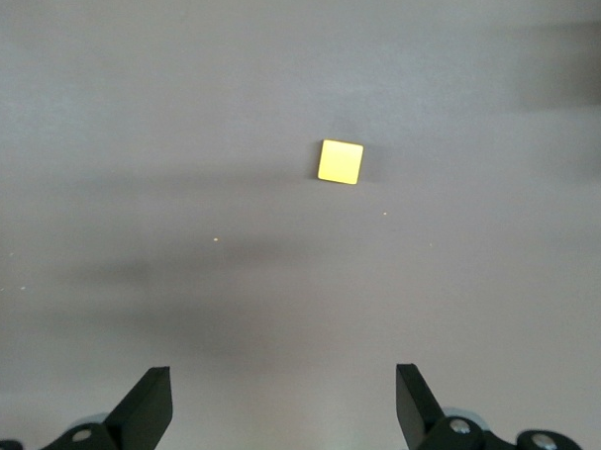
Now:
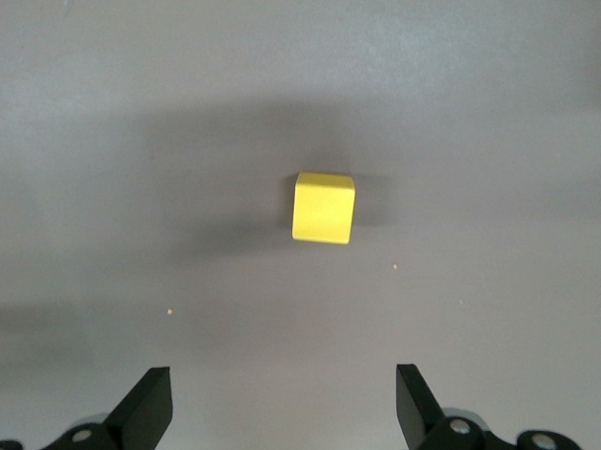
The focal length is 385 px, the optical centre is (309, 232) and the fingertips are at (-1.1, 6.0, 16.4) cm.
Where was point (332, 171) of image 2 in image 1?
[347, 140]
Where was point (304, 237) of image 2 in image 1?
[324, 178]
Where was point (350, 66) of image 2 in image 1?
[362, 71]
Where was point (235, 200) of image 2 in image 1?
[275, 155]
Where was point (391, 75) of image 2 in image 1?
[390, 79]
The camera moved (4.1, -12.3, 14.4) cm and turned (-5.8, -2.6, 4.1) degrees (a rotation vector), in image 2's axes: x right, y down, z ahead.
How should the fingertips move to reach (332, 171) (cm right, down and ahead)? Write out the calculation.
Match in image 1: (347, 140)
Lens distortion: small
Without the rotation = (347, 140) rotated by (5.8, 2.6, -4.1) degrees = (358, 94)
Parallax in y = 94 − 171 = -77 px
Pixels from centre = 94 − 232 = -138 px
Depth = (focal length × move down − pixels from centre × move ahead) ÷ parallax = (385 × (-12.3) − (-138) × 14.4) ÷ (-77) = (-4735.5 − (-1987.2)) ÷ (-77) = -2748.3 ÷ (-77) = 35.7 cm
Right of the camera = (x − centre x) × depth ÷ focal length = (332 − 309) × 35.7 ÷ 385 = 2.1 cm
Down from the camera = (y − centre y) × depth ÷ focal length = (171 − 232) × 35.7 ÷ 385 = -5.7 cm
Offset = (right, down, depth) − fingertips = (2.1, -5.7, 35.7) − (-1.1, 6.0, 16.4) = (3.2, -11.7, 19.3) cm
Between the fingers? no
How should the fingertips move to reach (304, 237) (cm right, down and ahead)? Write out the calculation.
Match in image 1: (324, 178)
Lens distortion: small
Without the rotation = (324, 178) rotated by (5.8, 2.6, -4.1) degrees = (337, 136)
Parallax in y = 136 − 237 = -101 px
Pixels from centre = 136 − 232 = -96 px
Depth = (focal length × move down − pixels from centre × move ahead) ÷ parallax = (385 × (-12.3) − (-96) × 14.4) ÷ (-101) = (-4735.5 − (-1382.4)) ÷ (-101) = -3353.1 ÷ (-101) = 33.2 cm
Right of the camera = (x − centre x) × depth ÷ focal length = (304 − 309) × 33.2 ÷ 385 = -0.4 cm
Down from the camera = (y − centre y) × depth ÷ focal length = (237 − 232) × 33.2 ÷ 385 = 0.4 cm
Offset = (right, down, depth) − fingertips = (-0.4, 0.4, 33.2) − (-1.1, 6.0, 16.4) = (0.7, -5.6, 16.8) cm
Between the fingers? no
